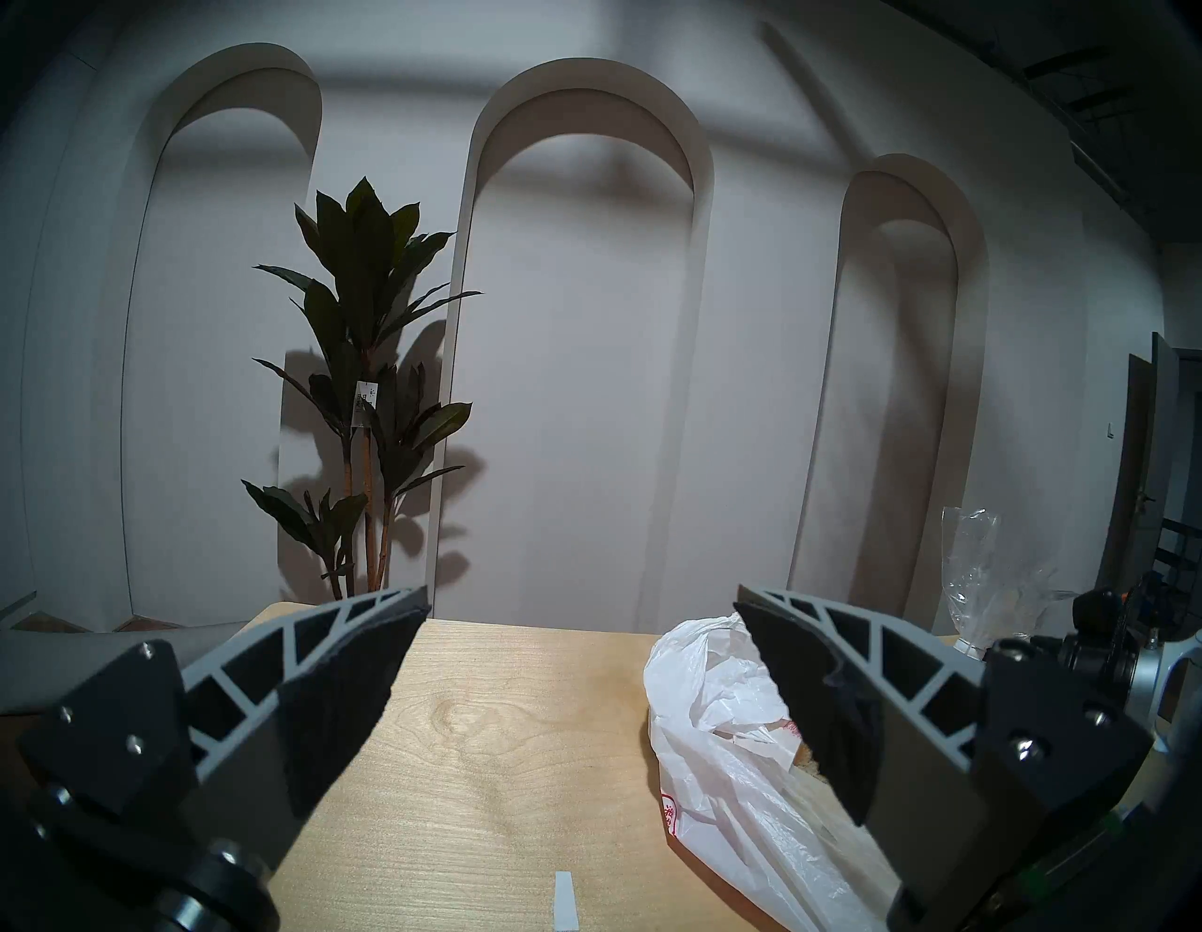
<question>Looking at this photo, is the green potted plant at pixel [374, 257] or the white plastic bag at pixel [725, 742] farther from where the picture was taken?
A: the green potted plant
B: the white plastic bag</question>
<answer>A</answer>
